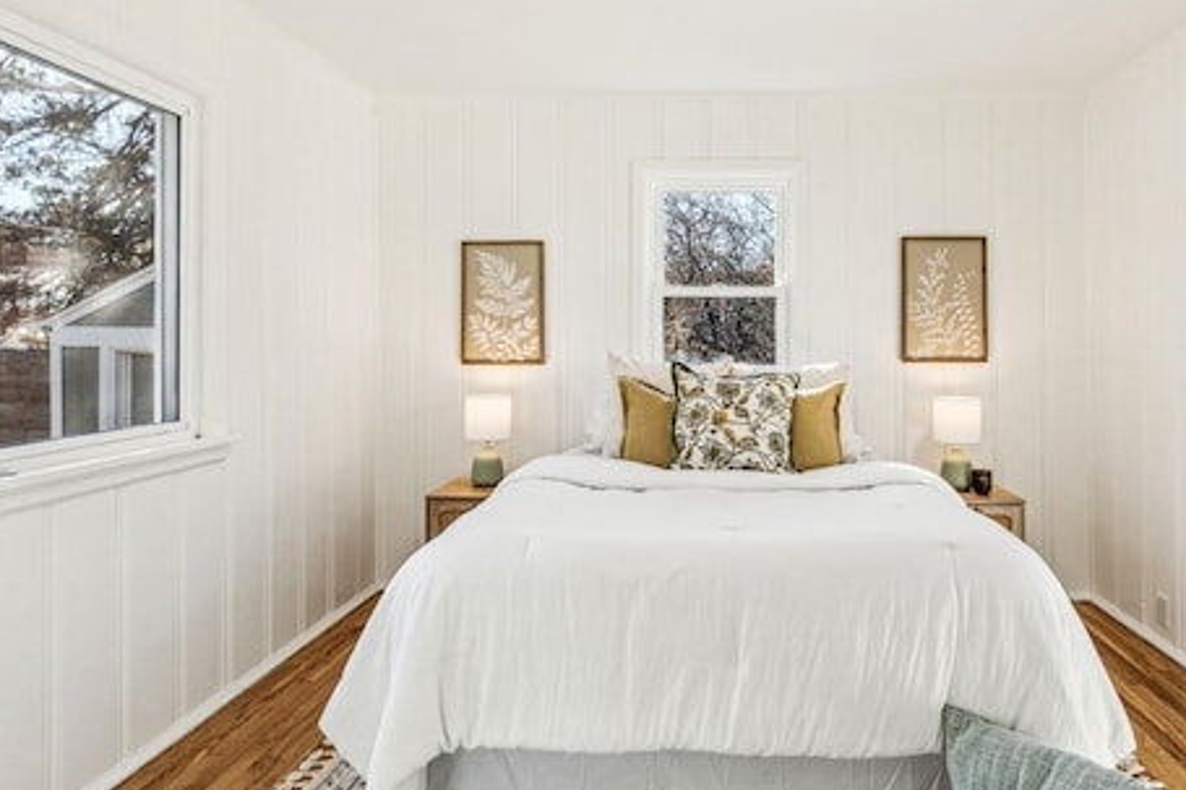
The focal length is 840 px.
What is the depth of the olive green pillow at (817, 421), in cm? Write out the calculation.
Endpoints: (819, 387), (817, 469)
Real size ≈ 31.8 cm
Size in pixels = √((819 − 817)² + (469 − 387)²) = 82 px
Depth = focal length × real size ÷ size in pixels = 840 × 31.8 ÷ 82 = 325.8 cm
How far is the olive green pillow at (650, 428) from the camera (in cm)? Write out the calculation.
Endpoints: (644, 380), (645, 464)
Real size ≈ 33.0 cm
Size in pixels = √((645 − 644)² + (464 − 380)²) = 84 px
Depth = focal length × real size ÷ size in pixels = 840 × 33.0 ÷ 84 = 330.0 cm
